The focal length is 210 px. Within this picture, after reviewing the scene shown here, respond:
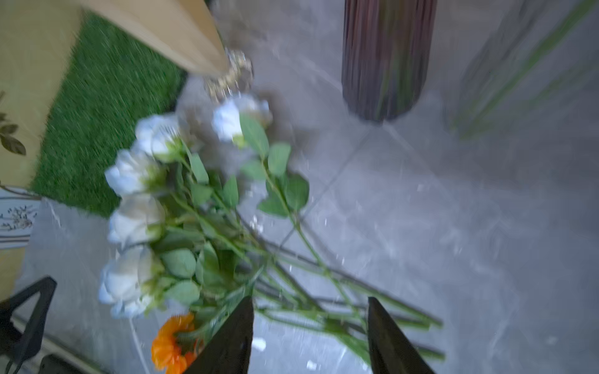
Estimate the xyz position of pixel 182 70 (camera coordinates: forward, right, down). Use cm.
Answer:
(39.1, -23.2, -20.4)

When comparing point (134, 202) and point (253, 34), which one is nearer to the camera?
point (134, 202)

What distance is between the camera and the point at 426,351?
0.24 m

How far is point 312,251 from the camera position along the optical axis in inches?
11.36

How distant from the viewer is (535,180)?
24.1 cm

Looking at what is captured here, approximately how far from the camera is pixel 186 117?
38.6cm

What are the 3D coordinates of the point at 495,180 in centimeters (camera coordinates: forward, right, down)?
(25.1, 22.6, -0.8)

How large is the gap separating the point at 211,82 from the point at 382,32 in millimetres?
272

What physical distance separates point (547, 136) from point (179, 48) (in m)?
0.44

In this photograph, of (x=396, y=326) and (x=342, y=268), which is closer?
(x=396, y=326)

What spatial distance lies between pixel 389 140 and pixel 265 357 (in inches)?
12.68

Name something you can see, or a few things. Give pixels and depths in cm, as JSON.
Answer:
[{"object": "stems", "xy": [338, 285], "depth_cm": 27.2}]

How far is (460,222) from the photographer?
253mm

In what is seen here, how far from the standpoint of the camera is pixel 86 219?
408mm

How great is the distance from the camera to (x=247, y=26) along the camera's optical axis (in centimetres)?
38.7

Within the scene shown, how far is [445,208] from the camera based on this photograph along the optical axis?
260 millimetres

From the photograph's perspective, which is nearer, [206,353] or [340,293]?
[206,353]

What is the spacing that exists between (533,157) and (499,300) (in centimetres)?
15.9
